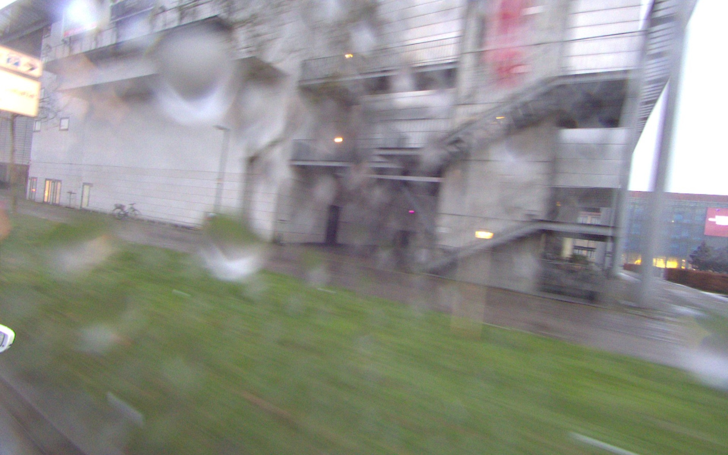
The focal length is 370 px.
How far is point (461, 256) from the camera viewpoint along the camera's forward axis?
12.3 metres

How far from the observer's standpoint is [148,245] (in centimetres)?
1191

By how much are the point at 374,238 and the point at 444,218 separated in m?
14.0

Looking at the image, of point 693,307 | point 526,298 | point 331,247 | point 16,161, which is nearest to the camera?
point 526,298

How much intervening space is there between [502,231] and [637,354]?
19.6 feet

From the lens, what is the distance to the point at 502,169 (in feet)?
44.8

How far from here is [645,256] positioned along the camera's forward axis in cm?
1135

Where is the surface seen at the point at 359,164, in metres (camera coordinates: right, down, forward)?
(-0.28, -3.29, 17.38)

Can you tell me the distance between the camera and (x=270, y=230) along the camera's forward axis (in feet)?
63.7

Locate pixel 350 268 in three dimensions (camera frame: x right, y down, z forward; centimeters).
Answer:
(-50, 102, 1279)

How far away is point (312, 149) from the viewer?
21.2 metres

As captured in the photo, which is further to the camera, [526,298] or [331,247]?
[331,247]

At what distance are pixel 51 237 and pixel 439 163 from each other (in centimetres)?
1268

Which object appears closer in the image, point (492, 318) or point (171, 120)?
point (492, 318)

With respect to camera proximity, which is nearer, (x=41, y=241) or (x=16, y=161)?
(x=41, y=241)

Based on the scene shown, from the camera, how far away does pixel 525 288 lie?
13070mm

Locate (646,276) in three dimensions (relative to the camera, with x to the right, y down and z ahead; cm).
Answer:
(847, 112, 1130)

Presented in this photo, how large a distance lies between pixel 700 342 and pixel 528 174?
7.16m

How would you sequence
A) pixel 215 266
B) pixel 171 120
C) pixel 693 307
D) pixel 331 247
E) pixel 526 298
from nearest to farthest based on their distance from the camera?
pixel 215 266 → pixel 526 298 → pixel 693 307 → pixel 331 247 → pixel 171 120

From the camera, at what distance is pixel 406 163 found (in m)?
15.7

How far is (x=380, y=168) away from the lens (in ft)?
55.4

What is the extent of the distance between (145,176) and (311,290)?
23.5 meters

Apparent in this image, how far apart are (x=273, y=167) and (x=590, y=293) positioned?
1529 centimetres
